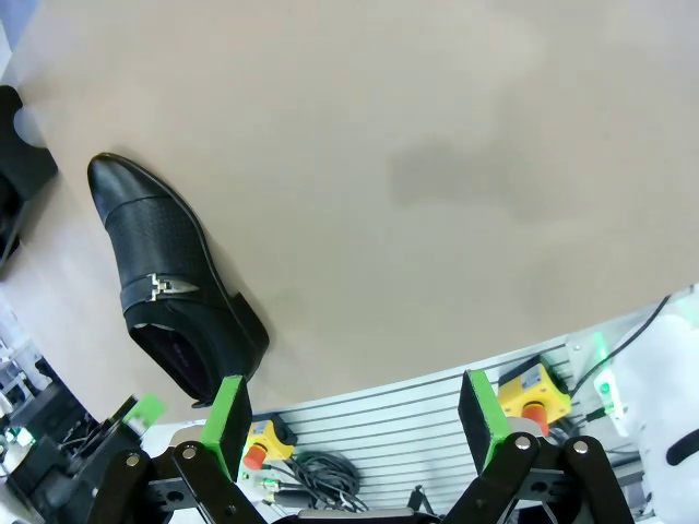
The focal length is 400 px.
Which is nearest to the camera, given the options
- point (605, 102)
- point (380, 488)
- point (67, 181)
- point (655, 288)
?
point (605, 102)

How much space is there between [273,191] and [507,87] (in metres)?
0.202

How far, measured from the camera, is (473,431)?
0.377 ft

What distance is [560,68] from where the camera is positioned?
218mm

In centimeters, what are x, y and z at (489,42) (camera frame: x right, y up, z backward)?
(9.4, 15.3, -22.4)

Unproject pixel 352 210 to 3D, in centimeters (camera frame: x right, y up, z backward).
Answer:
(0.2, 4.8, -31.4)

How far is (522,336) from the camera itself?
0.325 metres

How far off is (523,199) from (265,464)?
0.699 m

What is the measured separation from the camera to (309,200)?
32.0 centimetres

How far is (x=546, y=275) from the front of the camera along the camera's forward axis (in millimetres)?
292

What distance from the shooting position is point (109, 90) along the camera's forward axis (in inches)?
12.52

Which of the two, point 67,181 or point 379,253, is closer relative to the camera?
point 379,253

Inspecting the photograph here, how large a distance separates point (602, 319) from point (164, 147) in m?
0.426

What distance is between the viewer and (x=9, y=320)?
106.57 inches

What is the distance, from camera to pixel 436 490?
2.257 ft

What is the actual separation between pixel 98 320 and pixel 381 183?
47.0 cm

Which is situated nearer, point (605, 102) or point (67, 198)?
point (605, 102)

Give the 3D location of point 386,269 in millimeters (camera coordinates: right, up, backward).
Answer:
(30, 1, -331)

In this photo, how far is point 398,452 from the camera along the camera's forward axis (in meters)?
0.657

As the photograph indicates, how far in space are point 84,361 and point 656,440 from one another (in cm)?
84.8

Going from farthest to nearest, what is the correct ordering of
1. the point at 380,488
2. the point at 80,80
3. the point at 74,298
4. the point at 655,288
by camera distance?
the point at 380,488, the point at 74,298, the point at 80,80, the point at 655,288

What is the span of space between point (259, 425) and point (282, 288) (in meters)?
0.420

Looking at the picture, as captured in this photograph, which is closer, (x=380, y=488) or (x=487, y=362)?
(x=487, y=362)
